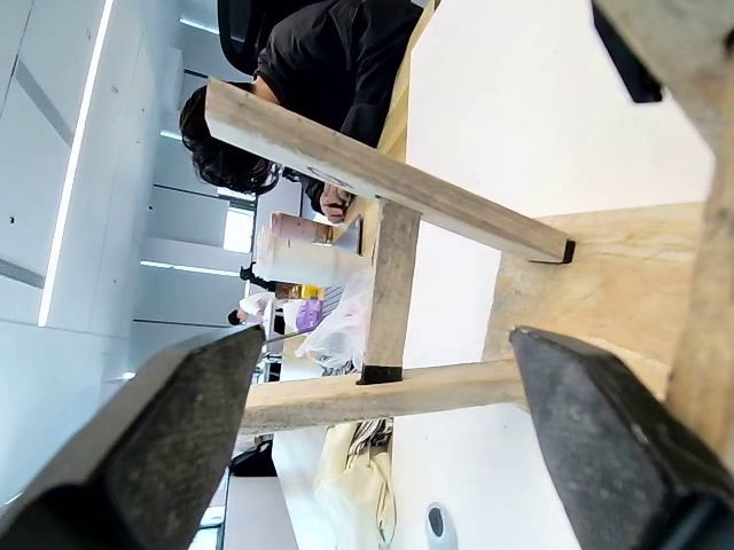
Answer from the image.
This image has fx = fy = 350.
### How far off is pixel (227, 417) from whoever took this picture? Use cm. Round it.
Around 8 centimetres

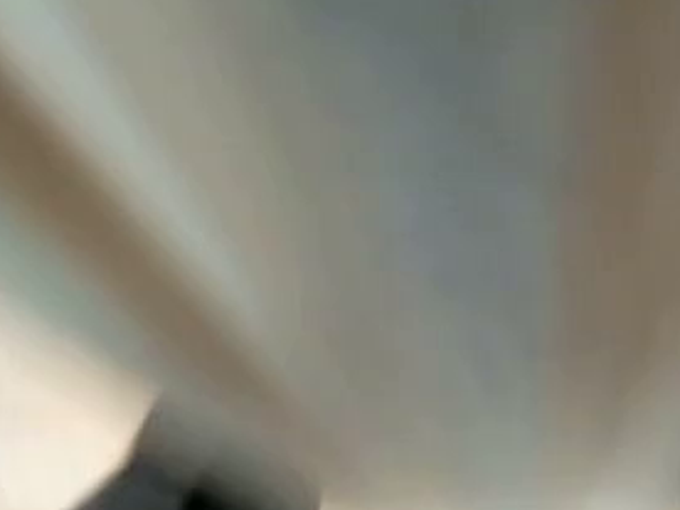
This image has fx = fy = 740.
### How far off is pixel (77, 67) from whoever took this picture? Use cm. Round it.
Around 7 centimetres

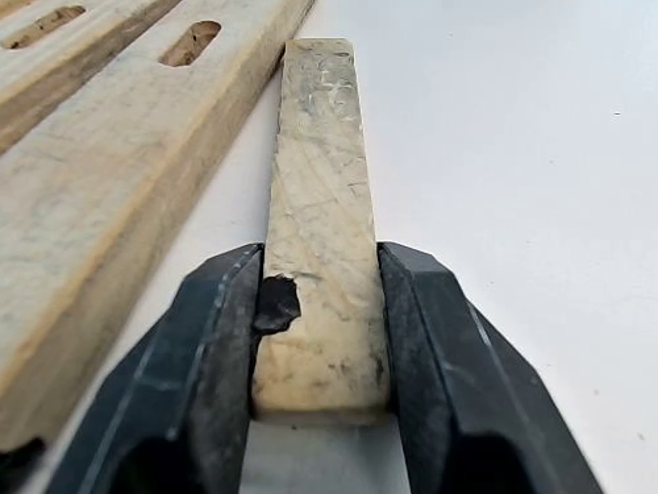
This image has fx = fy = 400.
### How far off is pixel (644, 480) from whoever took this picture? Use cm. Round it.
Around 8 centimetres

